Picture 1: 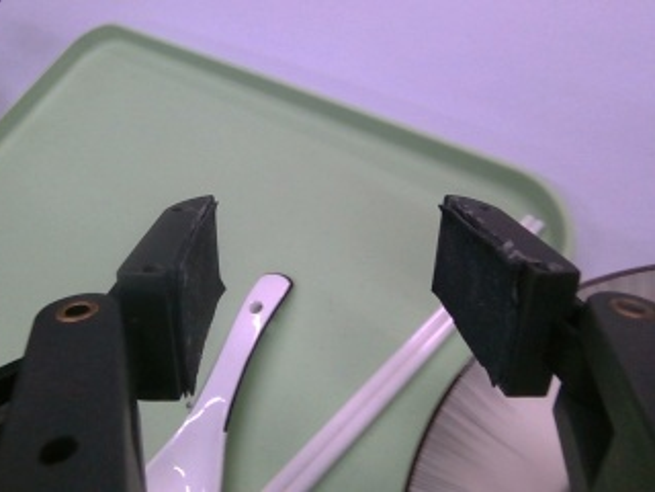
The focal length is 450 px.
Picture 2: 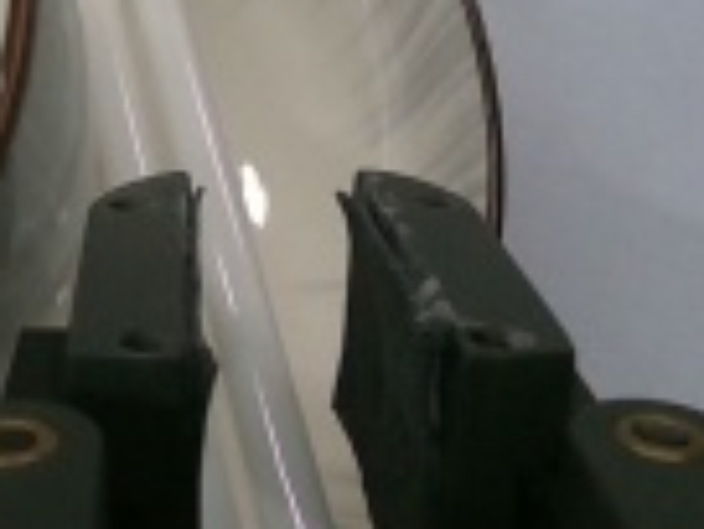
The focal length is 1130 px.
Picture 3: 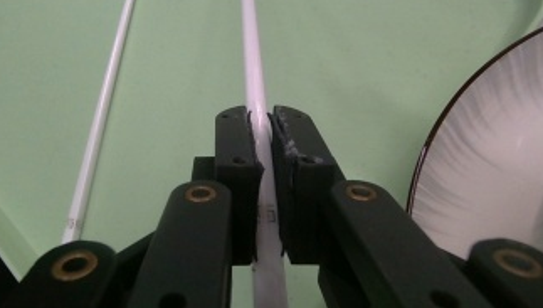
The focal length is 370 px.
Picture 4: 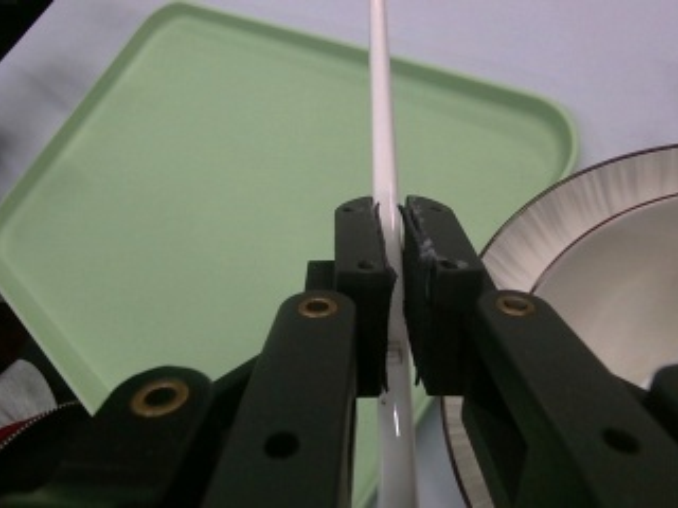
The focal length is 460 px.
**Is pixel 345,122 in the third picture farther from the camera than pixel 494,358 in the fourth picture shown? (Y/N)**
Y.

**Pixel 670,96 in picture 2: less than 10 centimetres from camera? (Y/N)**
N.

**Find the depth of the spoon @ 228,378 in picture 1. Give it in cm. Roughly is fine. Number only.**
19

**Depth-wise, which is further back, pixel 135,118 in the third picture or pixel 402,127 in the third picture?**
pixel 135,118 in the third picture

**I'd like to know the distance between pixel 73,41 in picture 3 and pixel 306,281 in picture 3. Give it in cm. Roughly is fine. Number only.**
21

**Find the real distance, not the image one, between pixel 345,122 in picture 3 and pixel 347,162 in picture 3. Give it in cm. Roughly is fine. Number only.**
2

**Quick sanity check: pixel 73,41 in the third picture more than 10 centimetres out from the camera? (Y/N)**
Y.

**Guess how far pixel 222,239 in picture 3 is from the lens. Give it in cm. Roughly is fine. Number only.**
6

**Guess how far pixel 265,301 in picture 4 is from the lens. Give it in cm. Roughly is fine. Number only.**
25

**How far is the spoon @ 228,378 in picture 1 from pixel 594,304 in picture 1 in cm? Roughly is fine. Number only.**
15

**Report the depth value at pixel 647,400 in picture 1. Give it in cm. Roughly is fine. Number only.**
6

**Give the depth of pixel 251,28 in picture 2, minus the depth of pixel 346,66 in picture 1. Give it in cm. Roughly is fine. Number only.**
-9

